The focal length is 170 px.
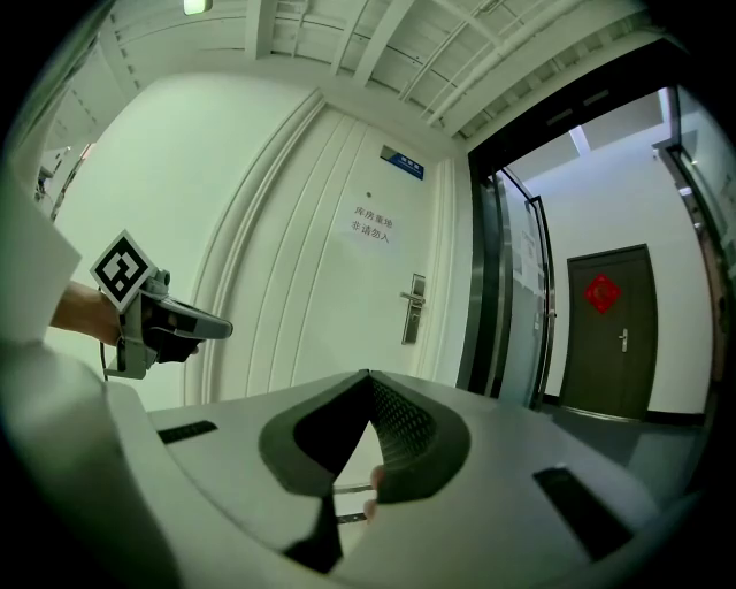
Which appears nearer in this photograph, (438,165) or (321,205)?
(321,205)

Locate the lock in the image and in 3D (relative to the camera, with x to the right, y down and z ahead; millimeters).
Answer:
[414, 308], at (206, 84, 771)

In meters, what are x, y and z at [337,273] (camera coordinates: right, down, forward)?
(-0.122, -0.066, 0.662)

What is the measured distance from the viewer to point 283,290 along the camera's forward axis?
1.904ft

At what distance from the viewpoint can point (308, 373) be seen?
585mm

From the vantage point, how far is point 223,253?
18.98 inches

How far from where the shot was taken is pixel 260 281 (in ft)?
1.81

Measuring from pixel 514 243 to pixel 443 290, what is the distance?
0.63 meters

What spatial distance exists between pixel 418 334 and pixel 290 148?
3.335 feet

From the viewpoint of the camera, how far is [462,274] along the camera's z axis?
0.88 m

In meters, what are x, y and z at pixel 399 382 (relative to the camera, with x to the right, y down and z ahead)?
(0.017, 0.052, 0.090)

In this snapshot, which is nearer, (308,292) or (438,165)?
(308,292)

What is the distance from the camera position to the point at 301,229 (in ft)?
2.04

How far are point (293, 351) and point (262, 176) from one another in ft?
2.23

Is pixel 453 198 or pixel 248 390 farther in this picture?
pixel 453 198

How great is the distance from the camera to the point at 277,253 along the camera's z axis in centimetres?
58.2

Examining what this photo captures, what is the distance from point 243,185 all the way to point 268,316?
1.654 ft

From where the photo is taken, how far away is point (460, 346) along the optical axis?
829 mm
